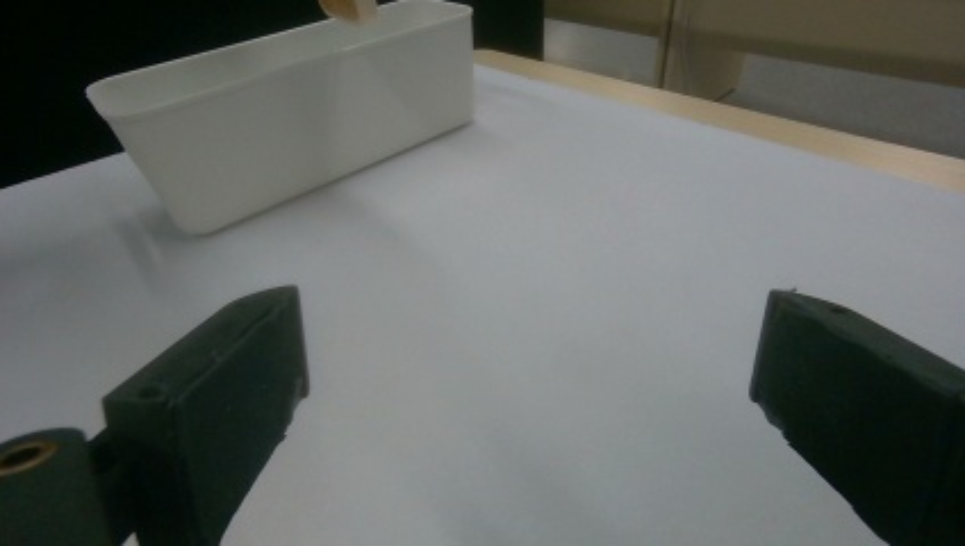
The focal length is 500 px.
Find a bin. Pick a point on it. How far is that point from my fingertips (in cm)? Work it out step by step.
Where the fingertips would meet: pixel (520, 301), depth ≈ 11.2 cm
Bin: pixel (285, 112), depth ≈ 34.3 cm
Forward = object depth − fingertip depth = 34.3 − 11.2 = 23.1 cm
Right of the fingertips ≈ -14.5 cm
Down from the fingertips ≈ -11.8 cm
Distance = √(forward² + right² + down²) = √(23.1² + (-14.5)² + (-11.8)²) = 29.7 cm
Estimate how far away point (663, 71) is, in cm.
179.8
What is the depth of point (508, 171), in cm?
38.8
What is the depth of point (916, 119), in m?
1.81
